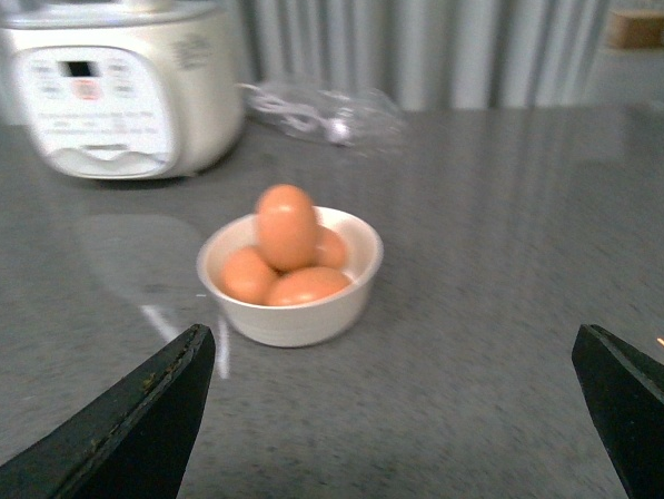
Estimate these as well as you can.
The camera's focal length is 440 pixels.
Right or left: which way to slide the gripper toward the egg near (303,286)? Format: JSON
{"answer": "left"}
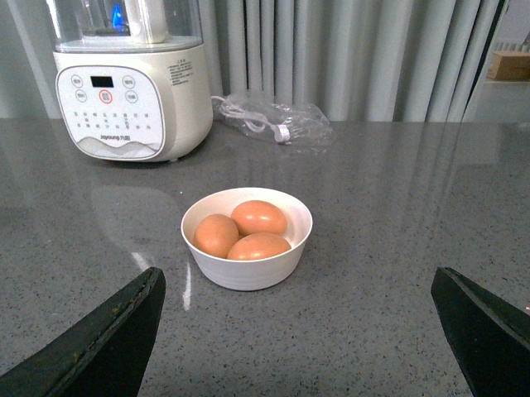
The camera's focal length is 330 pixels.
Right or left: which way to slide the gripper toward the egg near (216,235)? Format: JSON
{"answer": "left"}
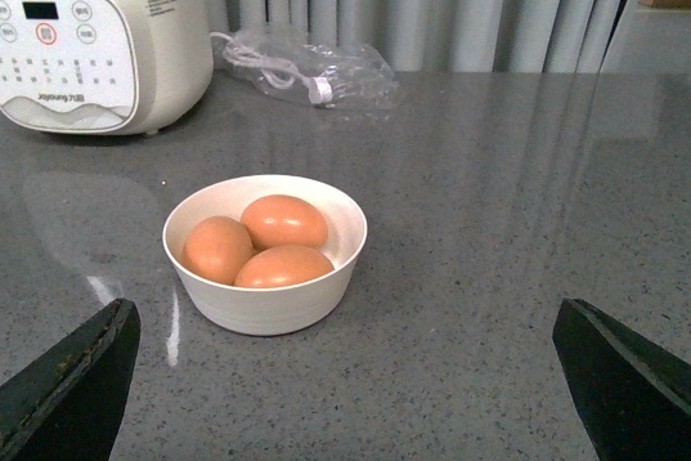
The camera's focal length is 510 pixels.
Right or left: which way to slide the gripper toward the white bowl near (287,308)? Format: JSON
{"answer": "left"}
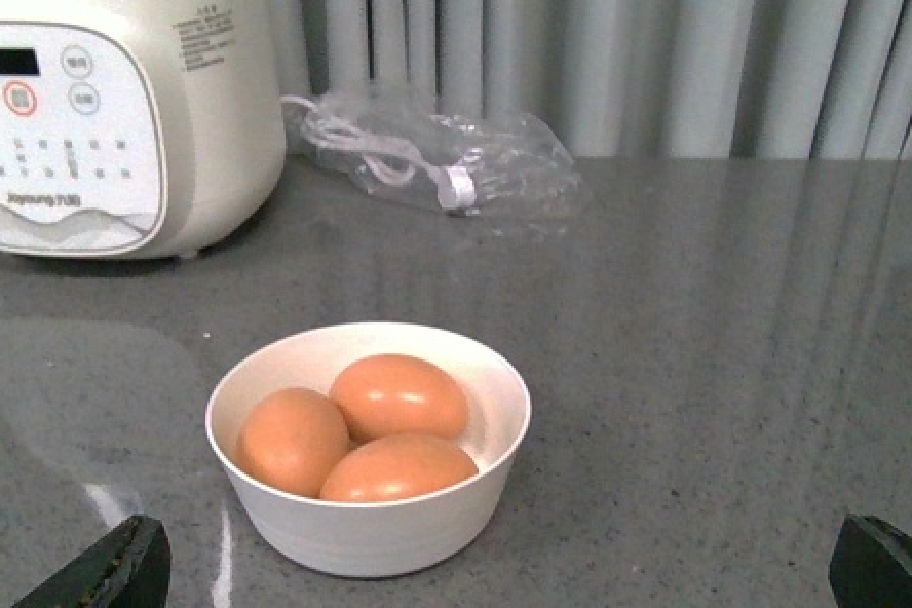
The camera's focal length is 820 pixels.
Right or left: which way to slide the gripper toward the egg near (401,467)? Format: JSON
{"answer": "left"}
